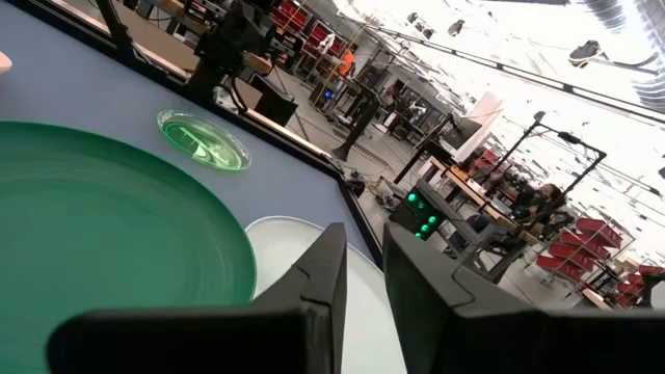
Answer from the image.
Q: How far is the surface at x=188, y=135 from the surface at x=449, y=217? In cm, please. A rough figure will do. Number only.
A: 359
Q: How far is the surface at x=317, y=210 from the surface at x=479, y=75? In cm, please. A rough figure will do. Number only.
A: 515
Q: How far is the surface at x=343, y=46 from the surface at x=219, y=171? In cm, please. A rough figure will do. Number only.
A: 506
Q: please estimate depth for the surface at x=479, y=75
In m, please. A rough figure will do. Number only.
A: 4.92
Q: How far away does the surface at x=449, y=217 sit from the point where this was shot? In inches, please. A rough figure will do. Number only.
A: 147
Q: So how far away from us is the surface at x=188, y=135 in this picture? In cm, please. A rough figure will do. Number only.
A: 54
